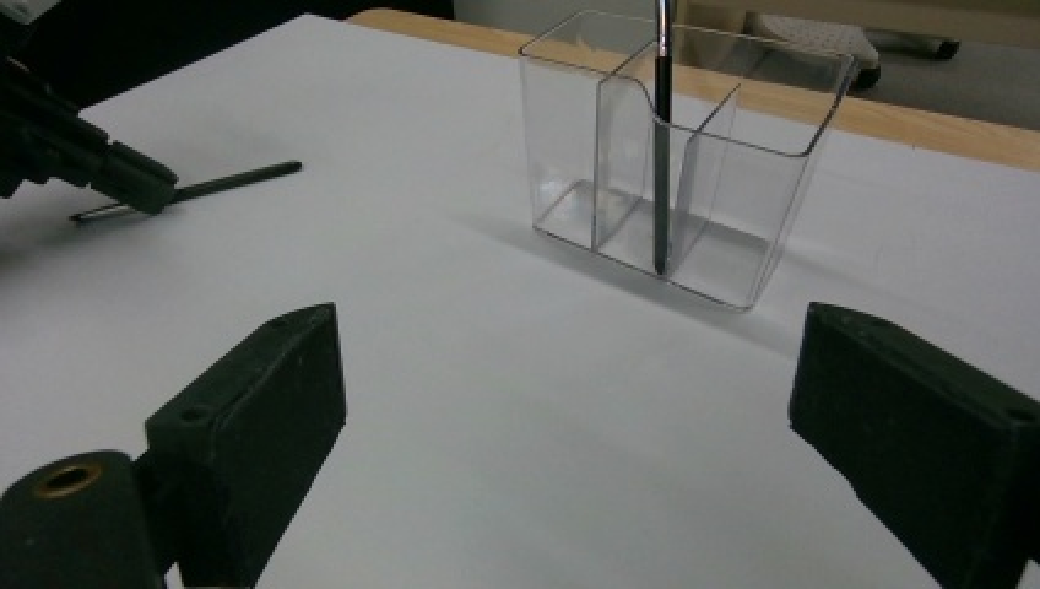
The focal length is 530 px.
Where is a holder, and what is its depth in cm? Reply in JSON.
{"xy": [759, 89], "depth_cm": 23.8}
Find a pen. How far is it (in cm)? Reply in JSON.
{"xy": [204, 190], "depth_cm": 35.6}
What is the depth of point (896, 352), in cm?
7.8
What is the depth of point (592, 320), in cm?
25.7
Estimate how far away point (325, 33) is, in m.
0.555
